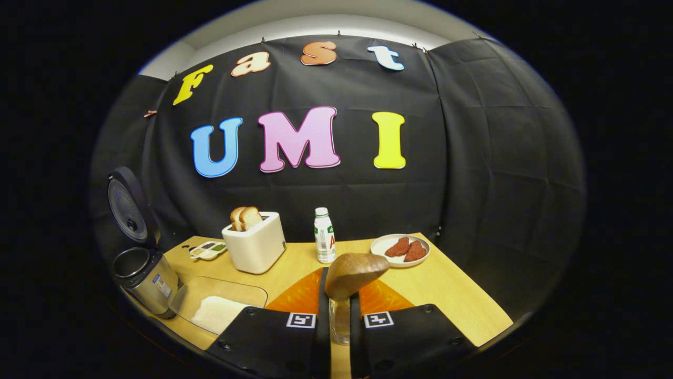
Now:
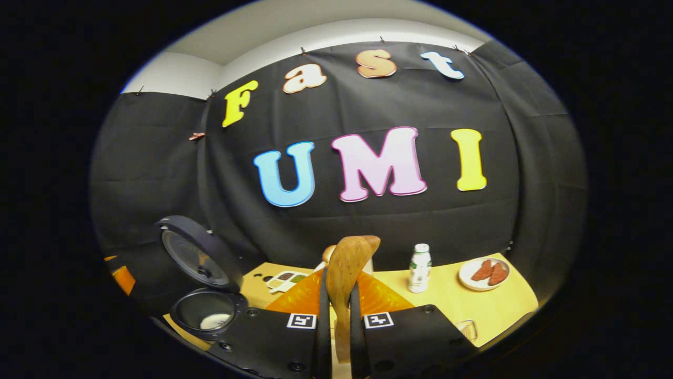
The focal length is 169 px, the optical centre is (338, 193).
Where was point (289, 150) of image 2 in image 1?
[221, 125]
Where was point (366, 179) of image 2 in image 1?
[284, 152]
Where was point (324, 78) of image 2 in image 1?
[268, 64]
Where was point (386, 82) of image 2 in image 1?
[323, 69]
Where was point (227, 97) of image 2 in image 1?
[184, 78]
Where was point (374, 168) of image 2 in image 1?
[292, 142]
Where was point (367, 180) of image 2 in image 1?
[284, 152]
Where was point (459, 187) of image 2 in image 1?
[376, 164]
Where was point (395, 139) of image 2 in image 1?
[314, 117]
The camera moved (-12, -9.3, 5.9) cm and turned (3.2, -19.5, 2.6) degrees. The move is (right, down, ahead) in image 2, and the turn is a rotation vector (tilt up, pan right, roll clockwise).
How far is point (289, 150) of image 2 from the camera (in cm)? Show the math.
Match in image 1: (221, 125)
Lens distortion: too large to triangulate
Depth by eye ≈ 74.9 cm
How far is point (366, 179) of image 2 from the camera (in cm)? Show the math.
Match in image 1: (284, 152)
Lens distortion: too large to triangulate
Depth by eye ≈ 69.0 cm
